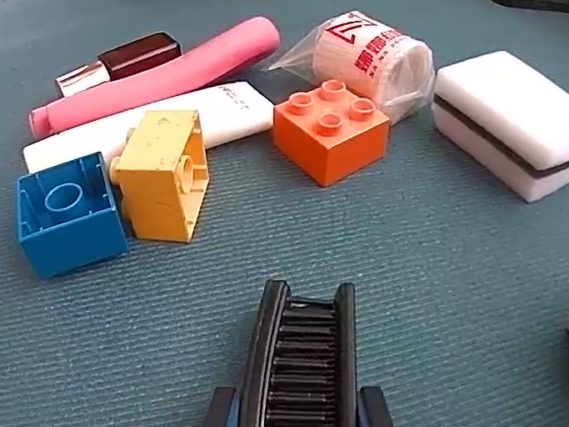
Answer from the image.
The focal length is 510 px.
Operator: If the pink hair roller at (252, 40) were nudged slightly leftward in the image, would it get farther sideways from the blue toy brick at (71, 225)?
Robot: no
Operator: Suppose the orange toy brick at (330, 131) and the blue toy brick at (71, 225) switched positions. On which side of the blue toy brick at (71, 225) would the orange toy brick at (330, 131) then be, left or right?
Robot: left
Operator: Scanning this photo from bottom to top, which of the blue toy brick at (71, 225) or the orange toy brick at (330, 131) do you reach last?
Robot: the orange toy brick
Operator: Pulled directly away from the camera, would the pink hair roller lead the way ahead of the blue toy brick at (71, 225)?
Robot: yes
